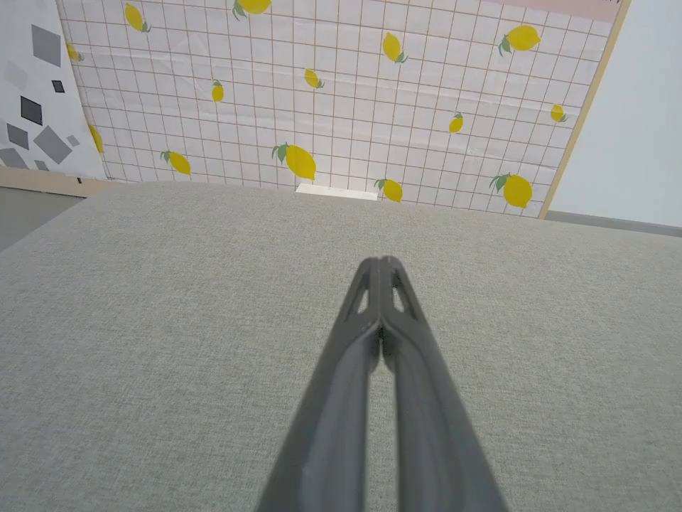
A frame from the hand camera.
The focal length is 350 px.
How far does the camera sit from the lemon-printed grid panel at (340,107)? Roughly is fine. About 0.85 m
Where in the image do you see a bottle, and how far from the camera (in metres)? Not in the image
camera to pixel (8,417) distance pls
Roughly is fine. About 0.20 m
